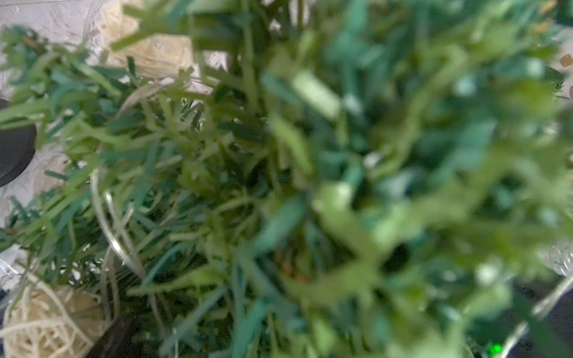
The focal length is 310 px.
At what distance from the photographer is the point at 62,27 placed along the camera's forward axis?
1.280 feet

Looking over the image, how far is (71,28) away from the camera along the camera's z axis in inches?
15.51

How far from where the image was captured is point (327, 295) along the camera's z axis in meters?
0.059

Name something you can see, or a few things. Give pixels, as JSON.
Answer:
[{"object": "cream wicker ball", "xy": [46, 334]}, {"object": "string light", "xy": [103, 223]}]

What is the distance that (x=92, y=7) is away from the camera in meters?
0.414

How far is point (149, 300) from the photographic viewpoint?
90 millimetres

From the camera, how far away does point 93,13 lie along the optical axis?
1.350 ft
